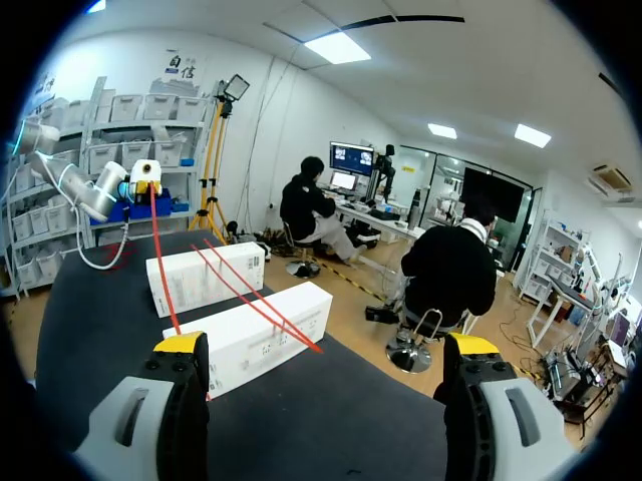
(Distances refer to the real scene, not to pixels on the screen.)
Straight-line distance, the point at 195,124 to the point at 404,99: 3.2 meters.
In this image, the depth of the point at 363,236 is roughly 3.2 meters.
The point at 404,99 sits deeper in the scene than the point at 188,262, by 2.4 meters.
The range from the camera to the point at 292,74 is 2.3 meters.
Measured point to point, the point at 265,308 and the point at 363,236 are 2.9 meters apart.
